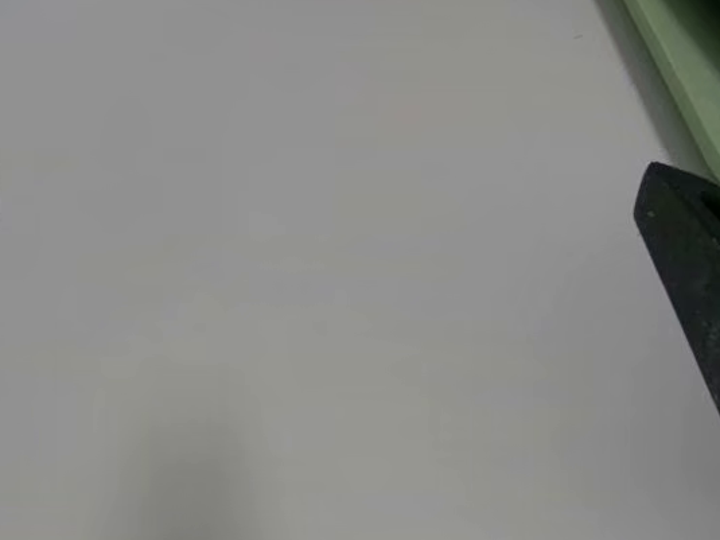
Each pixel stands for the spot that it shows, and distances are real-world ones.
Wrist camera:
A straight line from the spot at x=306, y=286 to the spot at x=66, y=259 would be 7.8 centimetres long.
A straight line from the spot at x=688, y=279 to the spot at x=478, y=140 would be 22.1 centimetres long.
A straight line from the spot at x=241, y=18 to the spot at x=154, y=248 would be 13.1 centimetres long.
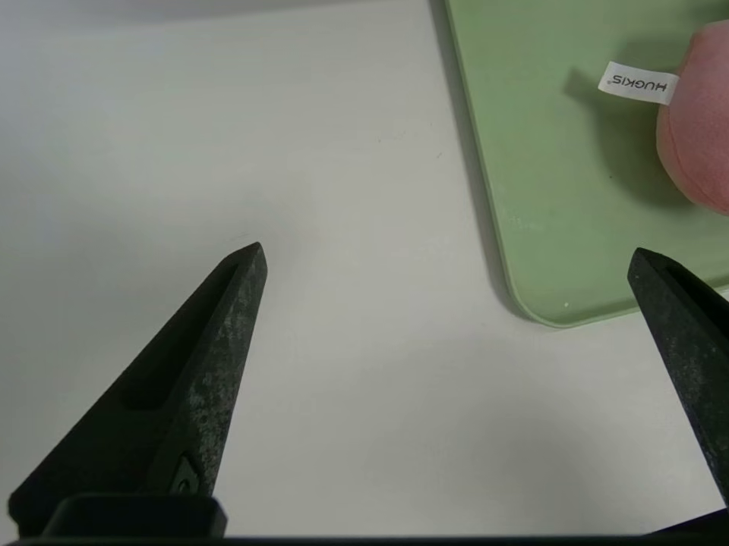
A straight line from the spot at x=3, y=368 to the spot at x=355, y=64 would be 25.8 centimetres long.
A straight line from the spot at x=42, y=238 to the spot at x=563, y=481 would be 33.1 centimetres long.
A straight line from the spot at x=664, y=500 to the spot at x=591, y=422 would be 7.3 centimetres long.
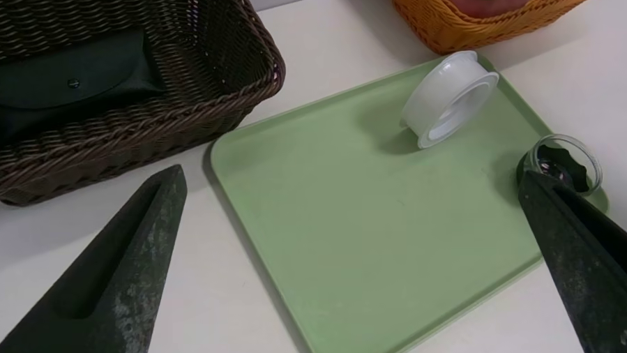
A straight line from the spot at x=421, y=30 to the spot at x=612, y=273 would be 55.0 centimetres long.
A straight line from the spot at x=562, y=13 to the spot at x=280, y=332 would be 56.5 centimetres long.
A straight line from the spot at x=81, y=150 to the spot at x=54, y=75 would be 12.8 centimetres long.
